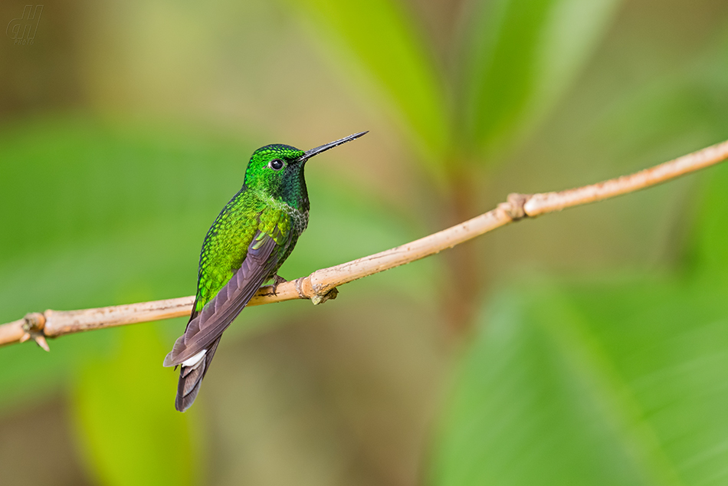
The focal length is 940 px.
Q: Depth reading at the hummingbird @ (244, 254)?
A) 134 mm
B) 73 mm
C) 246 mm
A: C
